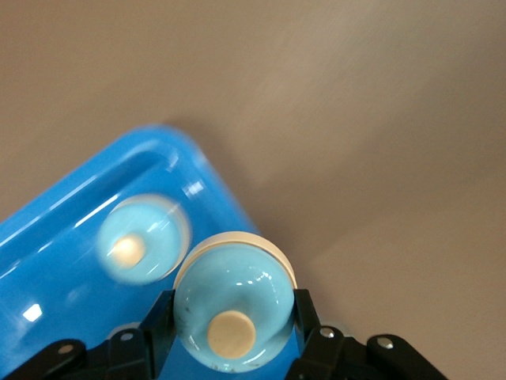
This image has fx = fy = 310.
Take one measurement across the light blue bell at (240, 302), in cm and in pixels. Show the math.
Real size ≈ 5.2 cm
Opposite edges: (174, 297), (292, 307)
Apparent size = √((292 - 174)² + (307 - 297)²) = 118 px
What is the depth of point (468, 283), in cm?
24.7
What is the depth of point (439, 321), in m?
0.250
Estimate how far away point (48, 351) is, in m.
0.103
